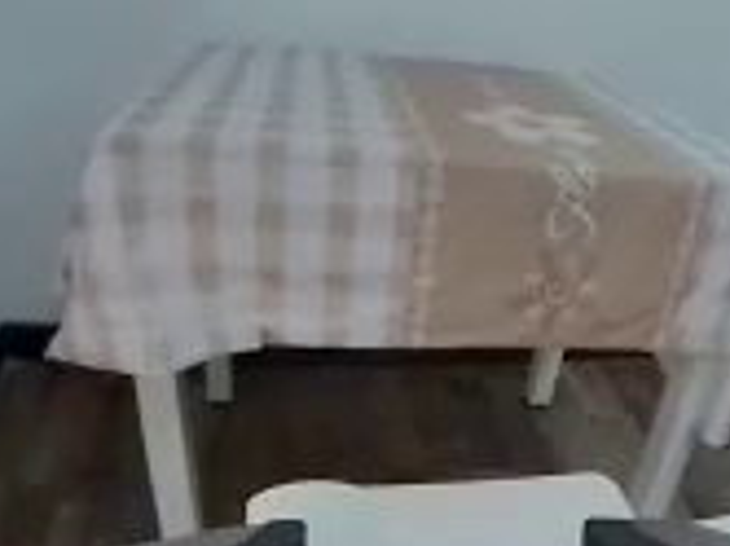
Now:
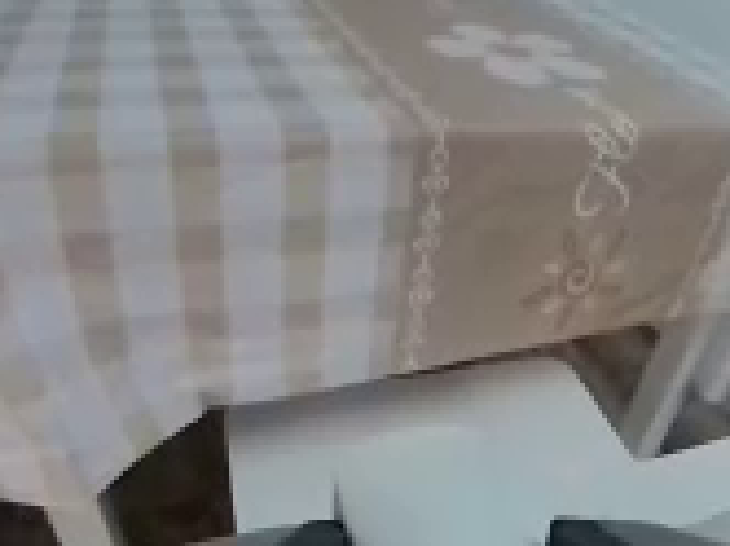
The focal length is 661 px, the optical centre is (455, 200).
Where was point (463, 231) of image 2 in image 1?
[456, 235]
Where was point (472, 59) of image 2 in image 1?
[491, 124]
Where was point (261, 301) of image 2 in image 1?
[309, 266]
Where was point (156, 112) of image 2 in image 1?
[254, 130]
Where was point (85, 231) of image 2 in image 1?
[201, 197]
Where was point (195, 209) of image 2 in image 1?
[268, 191]
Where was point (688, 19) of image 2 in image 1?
out of view
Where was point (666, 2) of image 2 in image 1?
out of view
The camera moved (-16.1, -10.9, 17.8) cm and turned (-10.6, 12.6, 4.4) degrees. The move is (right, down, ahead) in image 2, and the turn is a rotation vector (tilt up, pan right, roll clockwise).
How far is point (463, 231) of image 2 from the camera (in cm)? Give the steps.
In image 1: (456, 235)
Lens distortion: small
With the camera's turn undone = (456, 235) rotated by (10.6, -12.6, -4.4) degrees = (305, 117)
Shift in x = 305 - 463 = -158 px
Pixels from centre = 305 - 455 = -150 px
Depth = (focal length * move right - pixels from centre * move ahead) / shift = (661 * (-16.1) - (-150) * 17.8) / (-158) = (-10642.1 - (-2670)) / (-158) = -7972.1 / (-158) = 50.5 cm
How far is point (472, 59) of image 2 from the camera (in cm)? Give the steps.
In image 1: (491, 124)
Lens distortion: small
With the camera's turn undone = (491, 124) rotated by (10.6, -12.6, -4.4) degrees = (332, -3)
Shift in x = 332 - 472 = -140 px
Pixels from centre = 332 - 455 = -123 px
Depth = (focal length * move right - pixels from centre * move ahead) / shift = (661 * (-16.1) - (-123) * 17.8) / (-140) = (-10642.1 - (-2189.4)) / (-140) = -8452.7 / (-140) = 60.4 cm
